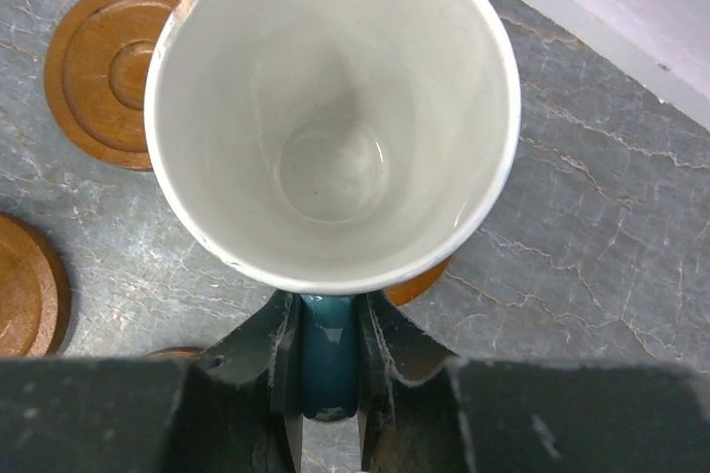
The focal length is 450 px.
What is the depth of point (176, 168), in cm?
9.4
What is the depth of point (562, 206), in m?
0.260
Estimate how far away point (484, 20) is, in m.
0.089
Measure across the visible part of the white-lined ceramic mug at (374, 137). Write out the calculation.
Real span ≈ 7.3 cm
Edges: (147, 137), (517, 137)
Apparent span = 517 − 147 = 370 px
